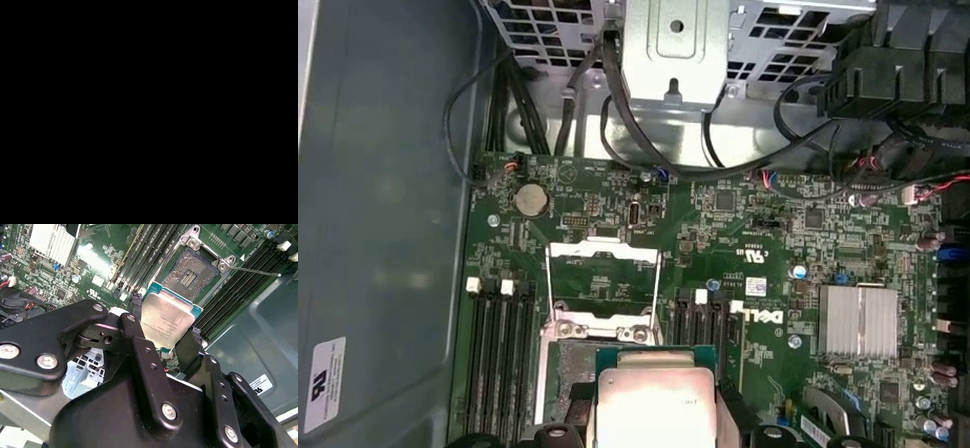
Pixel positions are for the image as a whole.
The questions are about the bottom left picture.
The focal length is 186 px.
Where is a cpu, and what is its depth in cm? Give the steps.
Pixel: (167, 319)
Edges: (141, 305), (186, 331)
Apparent size = √((186 − 141)² + (331 − 305)²) = 52 px
True size ≈ 4.2 cm
Depth = focal length × true size ÷ apparent size = 186 × 4.2 ÷ 52 = 15.0 cm
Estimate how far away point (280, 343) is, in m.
0.18
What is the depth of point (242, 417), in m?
0.10
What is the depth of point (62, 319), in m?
0.08
